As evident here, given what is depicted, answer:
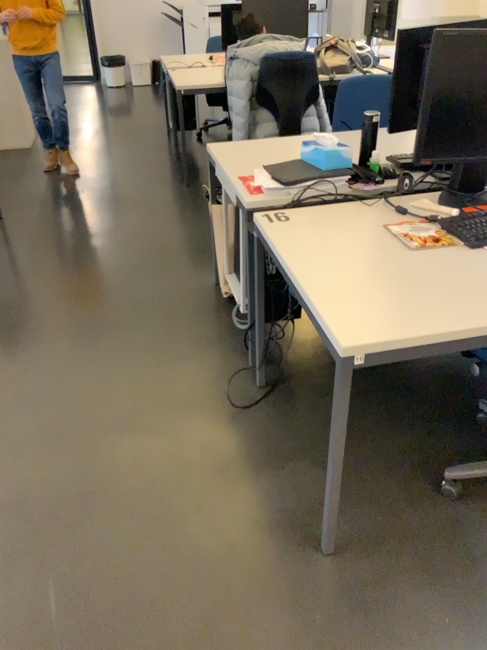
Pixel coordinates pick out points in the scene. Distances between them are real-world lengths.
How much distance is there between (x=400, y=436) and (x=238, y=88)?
2755mm

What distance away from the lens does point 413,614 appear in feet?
4.59

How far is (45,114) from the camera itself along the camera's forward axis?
4355mm

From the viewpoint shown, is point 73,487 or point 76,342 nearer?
point 73,487

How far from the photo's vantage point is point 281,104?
362cm

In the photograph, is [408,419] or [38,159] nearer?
[408,419]

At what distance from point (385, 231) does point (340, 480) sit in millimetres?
807

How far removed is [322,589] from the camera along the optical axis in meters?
1.46

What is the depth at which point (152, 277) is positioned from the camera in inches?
119

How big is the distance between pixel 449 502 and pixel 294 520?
1.60 ft

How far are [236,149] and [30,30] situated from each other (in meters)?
2.67

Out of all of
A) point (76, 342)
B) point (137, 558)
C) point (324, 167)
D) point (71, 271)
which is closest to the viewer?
point (137, 558)

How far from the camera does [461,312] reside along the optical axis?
1.27 m

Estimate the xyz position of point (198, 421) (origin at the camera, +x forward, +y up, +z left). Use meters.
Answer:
(2.03, -0.39, 0.17)

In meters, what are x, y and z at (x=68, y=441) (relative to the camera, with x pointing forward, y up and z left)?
(1.96, -0.44, 0.62)

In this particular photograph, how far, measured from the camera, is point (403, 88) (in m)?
2.10

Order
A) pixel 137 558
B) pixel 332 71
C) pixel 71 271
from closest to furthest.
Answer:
pixel 137 558
pixel 71 271
pixel 332 71

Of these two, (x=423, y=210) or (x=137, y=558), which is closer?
(x=137, y=558)

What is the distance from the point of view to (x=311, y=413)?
81.0 inches

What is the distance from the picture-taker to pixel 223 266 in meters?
2.59

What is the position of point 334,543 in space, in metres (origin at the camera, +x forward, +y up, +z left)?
(1.55, -0.64, -0.26)

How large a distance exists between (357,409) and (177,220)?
6.84ft

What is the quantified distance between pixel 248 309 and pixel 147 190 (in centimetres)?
242
